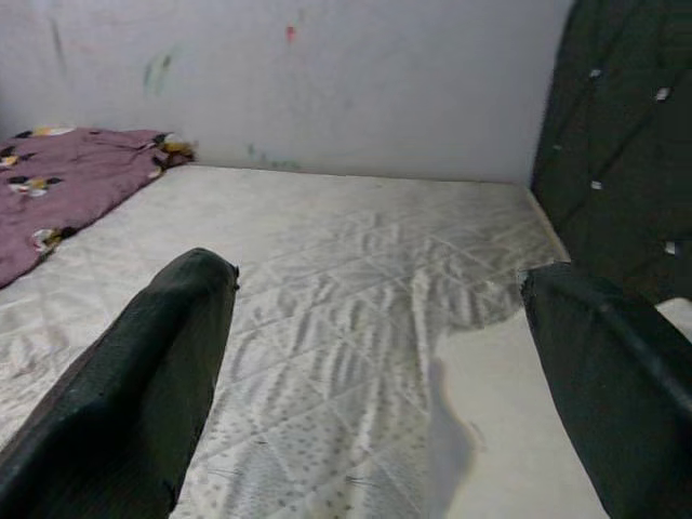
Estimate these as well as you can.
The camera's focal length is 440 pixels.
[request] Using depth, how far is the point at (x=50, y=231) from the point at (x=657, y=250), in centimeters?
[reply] 114.2 centimeters
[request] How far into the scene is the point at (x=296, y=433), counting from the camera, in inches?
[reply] 21.8 inches
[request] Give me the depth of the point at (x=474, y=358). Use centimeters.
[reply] 51.1 centimeters
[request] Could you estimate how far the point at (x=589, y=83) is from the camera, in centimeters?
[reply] 87.6 centimeters
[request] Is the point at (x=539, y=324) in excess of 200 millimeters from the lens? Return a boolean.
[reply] False
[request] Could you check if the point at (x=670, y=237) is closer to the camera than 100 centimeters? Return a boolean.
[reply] True
